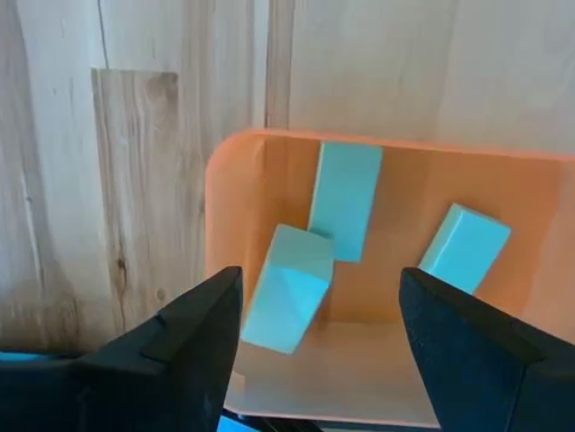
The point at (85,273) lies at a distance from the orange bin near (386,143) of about 0.189 m.
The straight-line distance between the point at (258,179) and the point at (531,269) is 0.167 m.
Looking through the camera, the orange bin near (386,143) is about 0.202 m away.
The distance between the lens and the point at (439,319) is 0.085 m.
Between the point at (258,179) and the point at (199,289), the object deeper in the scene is the point at (258,179).
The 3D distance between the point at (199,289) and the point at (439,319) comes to 0.054 m.
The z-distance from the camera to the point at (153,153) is 0.209 m.
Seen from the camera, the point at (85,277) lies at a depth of 0.234 m.
